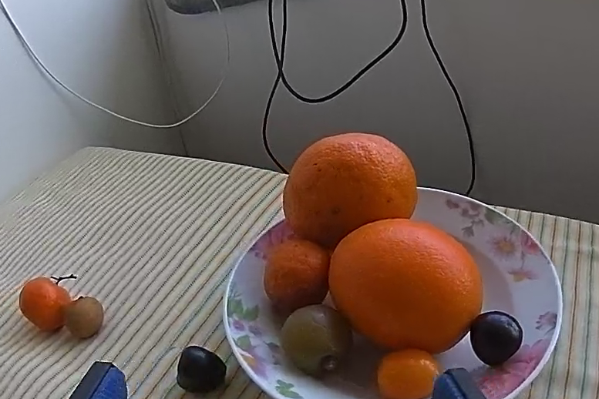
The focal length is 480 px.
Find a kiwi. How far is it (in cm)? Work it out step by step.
Position in the image: (315, 339)
Endpoints: (285, 321), (345, 356)
Apparent size = √((345 − 285)² + (356 − 321)²) = 69 px
True size ≈ 3.3 cm
Distance = focal length × true size / apparent size = 480 × 3.3 / 69 = 23.0 cm
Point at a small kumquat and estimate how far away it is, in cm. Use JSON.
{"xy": [408, 375], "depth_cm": 19.4}
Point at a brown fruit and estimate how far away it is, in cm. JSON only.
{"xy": [84, 317], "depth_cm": 28.3}
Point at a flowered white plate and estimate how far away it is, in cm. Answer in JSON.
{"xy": [535, 254], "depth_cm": 23.6}
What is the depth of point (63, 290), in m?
0.302
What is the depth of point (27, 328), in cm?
30.4
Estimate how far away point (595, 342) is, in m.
0.217
